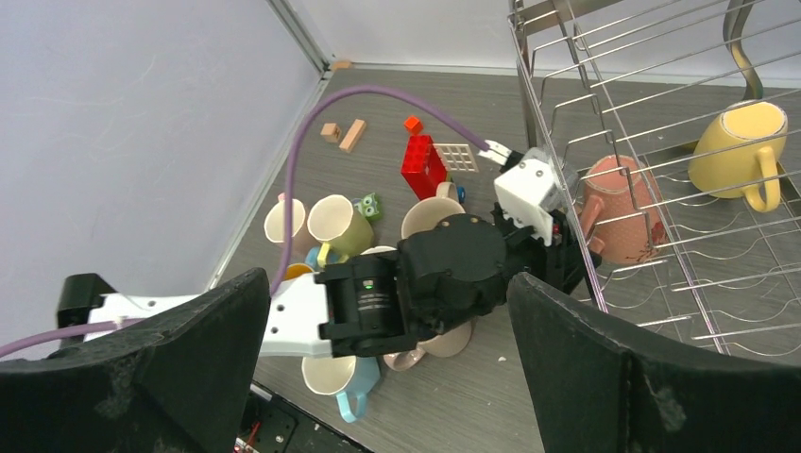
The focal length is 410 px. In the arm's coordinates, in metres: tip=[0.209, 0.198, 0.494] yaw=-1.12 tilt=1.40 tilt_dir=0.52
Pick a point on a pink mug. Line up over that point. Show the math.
Pink mug: pixel (619, 243)
Spot straight below the gripper: (527, 411)
Gap right in the image ≈ 0.133 m
Gap up in the image ≈ 0.139 m
Image right, in the arm's axes = (cos(yaw), sin(yaw)) = (cos(-1.12), sin(-1.12)) = (0.436, -0.900)
Image up, in the arm's axes = (-sin(yaw), cos(yaw)) = (0.900, 0.436)
Move = gap right · image right + gap up · image up = 0.133 · (0.436, -0.900) + 0.139 · (0.900, 0.436) = (0.183, -0.059) m
Goal = tip + move = (0.209, 0.198) + (0.183, -0.059) = (0.392, 0.139) m
Length of the move = √(0.183² + (-0.059)²) = 0.192 m
Lined up before moving (within 0.02 m)? 0.192 ≥ 0.02, so no
